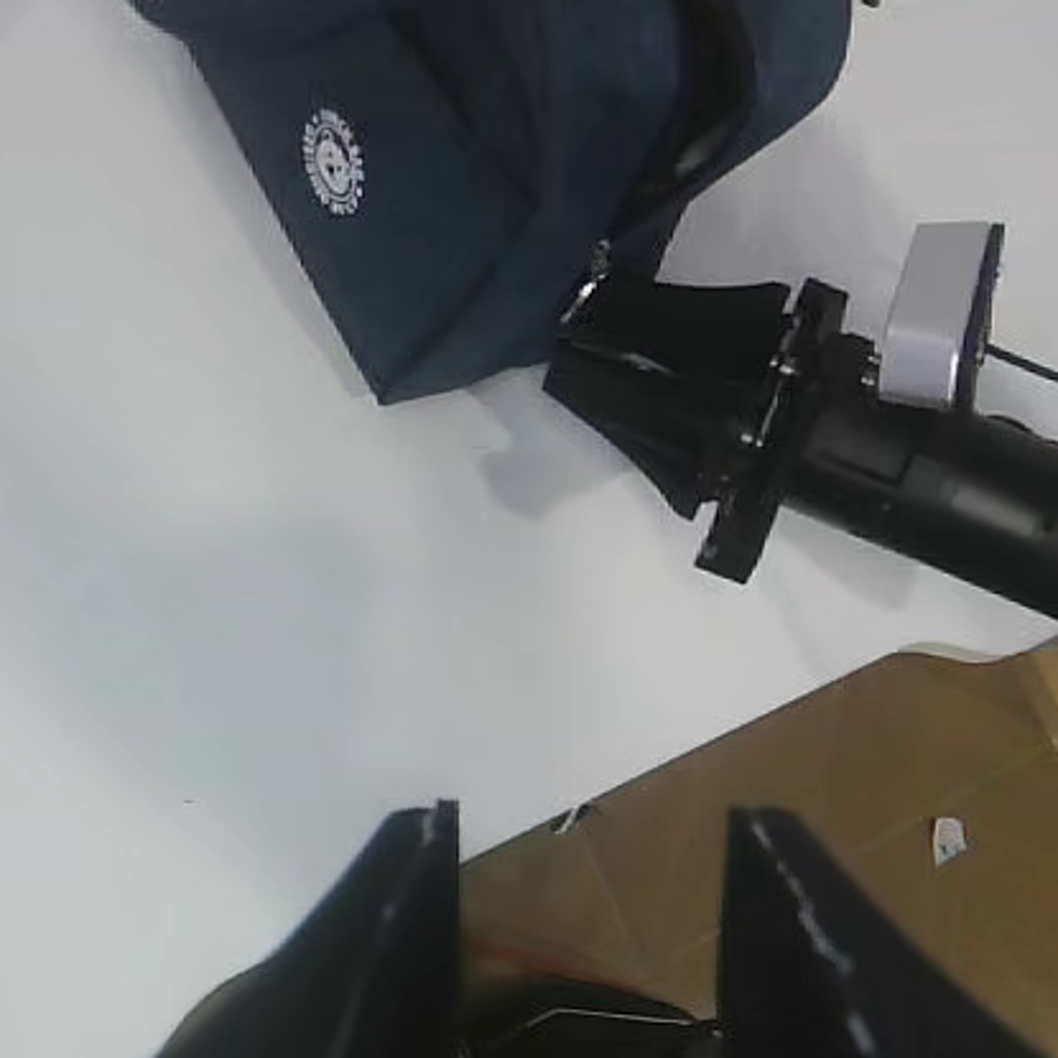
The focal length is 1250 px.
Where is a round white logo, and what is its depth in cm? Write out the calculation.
Position in the image: (335, 159)
Endpoints: (332, 110), (332, 215)
Apparent size = 215 - 110 = 105 px
Real size ≈ 3.7 cm
Distance from the camera = focal length · real size / apparent size = 1250 · 3.7 / 105 = 44.0 cm
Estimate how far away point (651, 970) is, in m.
1.284
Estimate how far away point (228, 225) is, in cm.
48.6
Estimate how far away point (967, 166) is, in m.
0.637
